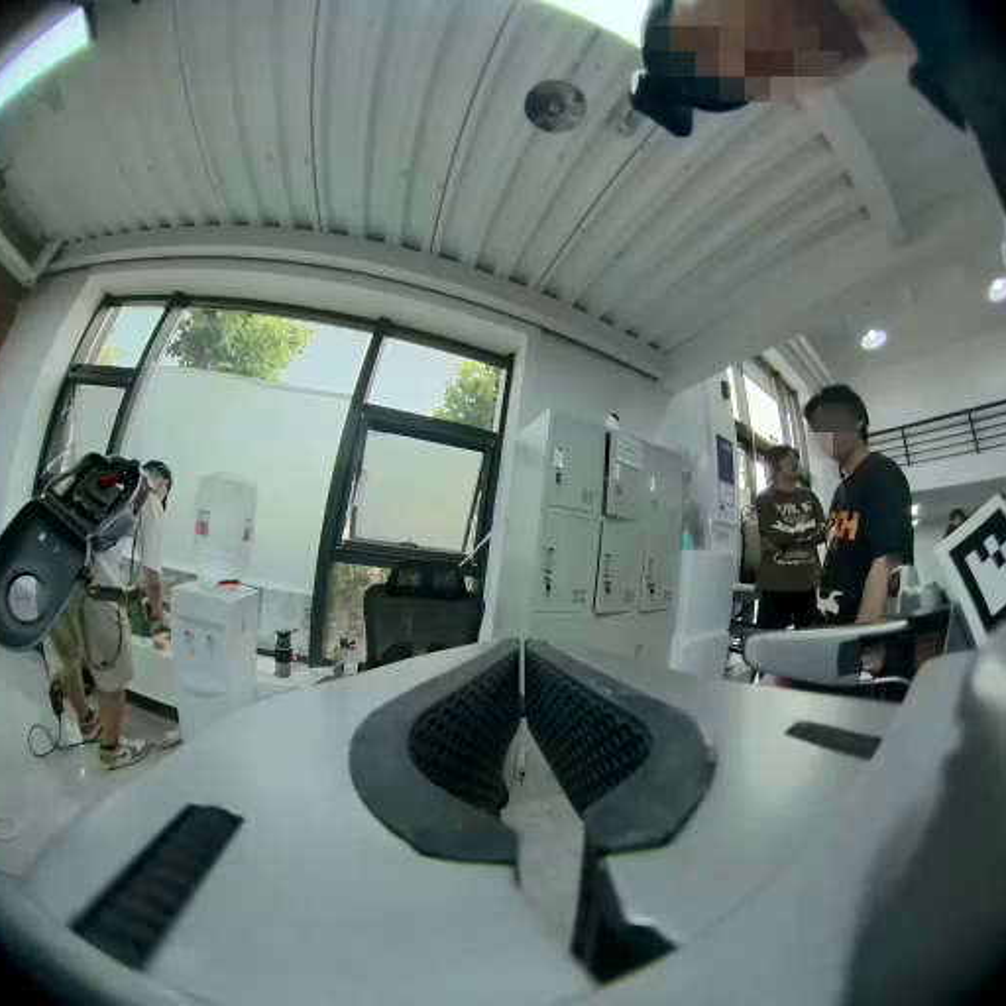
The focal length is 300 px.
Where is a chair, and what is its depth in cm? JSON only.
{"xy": [421, 610], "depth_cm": 119.9}
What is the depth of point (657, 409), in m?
2.161
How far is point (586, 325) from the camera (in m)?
1.874
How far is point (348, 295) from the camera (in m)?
1.489
